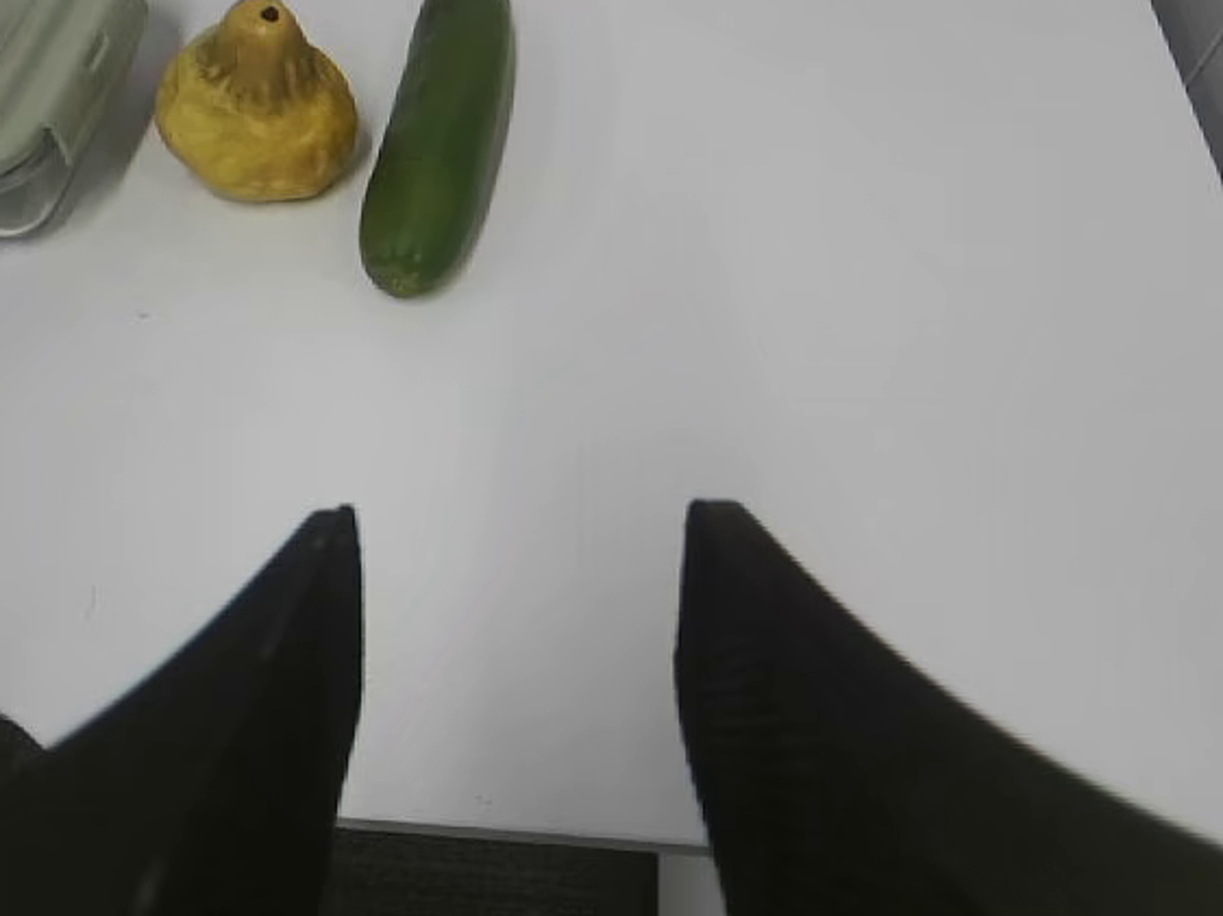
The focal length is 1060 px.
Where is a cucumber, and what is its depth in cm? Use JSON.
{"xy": [427, 199], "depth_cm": 38.5}
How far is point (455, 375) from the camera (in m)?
0.39
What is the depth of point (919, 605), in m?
0.35
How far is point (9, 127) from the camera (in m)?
0.37
